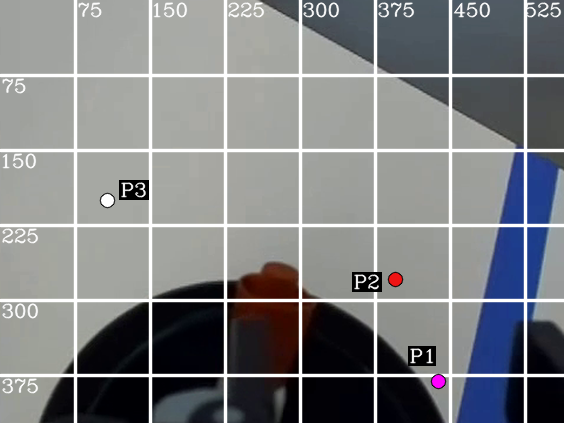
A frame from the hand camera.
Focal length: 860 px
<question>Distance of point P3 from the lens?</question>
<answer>31.2 centimeters.</answer>
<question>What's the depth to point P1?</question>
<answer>Depth: 33.3 centimeters.</answer>
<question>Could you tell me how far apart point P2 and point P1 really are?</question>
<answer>Roughly 4.3 centimeters in a straight line.</answer>
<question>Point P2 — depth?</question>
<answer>About 34.7 centimeters.</answer>
